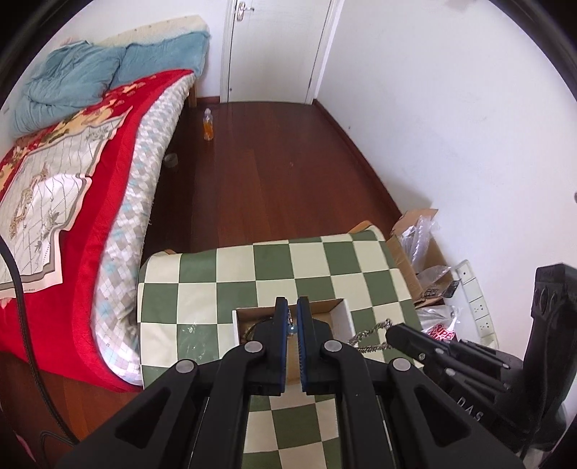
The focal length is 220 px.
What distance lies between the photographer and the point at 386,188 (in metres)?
1.22

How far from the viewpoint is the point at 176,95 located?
80.4 centimetres

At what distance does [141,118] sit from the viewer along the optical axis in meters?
0.60

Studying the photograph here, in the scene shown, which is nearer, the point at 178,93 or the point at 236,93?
the point at 178,93

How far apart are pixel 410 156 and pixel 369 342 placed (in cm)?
101.3

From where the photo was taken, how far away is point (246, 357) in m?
0.07

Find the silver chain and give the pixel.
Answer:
[371,334]

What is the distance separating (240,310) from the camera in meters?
0.31

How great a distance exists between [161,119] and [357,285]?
90.3cm

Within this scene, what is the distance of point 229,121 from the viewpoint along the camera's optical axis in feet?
4.95

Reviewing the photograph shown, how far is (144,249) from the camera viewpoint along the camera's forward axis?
0.84 m

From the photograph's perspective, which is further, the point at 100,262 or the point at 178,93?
the point at 178,93

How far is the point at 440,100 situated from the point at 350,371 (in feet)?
3.80

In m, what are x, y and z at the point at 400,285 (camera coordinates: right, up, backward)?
(0.252, -0.092, -0.453)

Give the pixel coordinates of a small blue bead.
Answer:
(292, 329)

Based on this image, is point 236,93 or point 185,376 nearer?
point 185,376

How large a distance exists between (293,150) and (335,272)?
1182 mm

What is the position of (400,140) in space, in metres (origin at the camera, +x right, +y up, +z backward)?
(0.612, 0.578, -1.019)

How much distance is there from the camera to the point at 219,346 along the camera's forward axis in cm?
32.7
